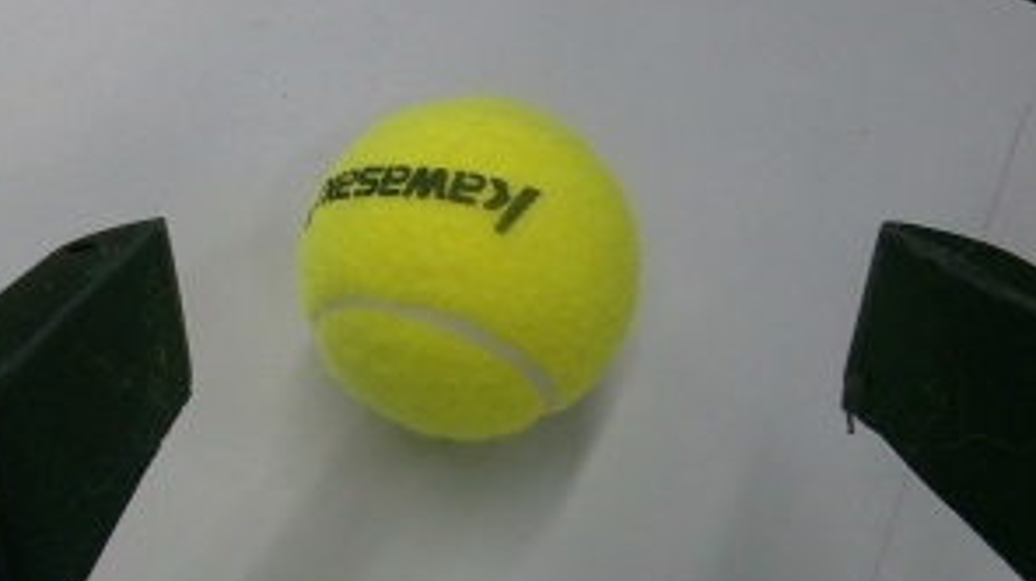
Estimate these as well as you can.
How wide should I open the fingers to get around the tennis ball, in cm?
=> 6.0 cm
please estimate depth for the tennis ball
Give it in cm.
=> 12.1 cm
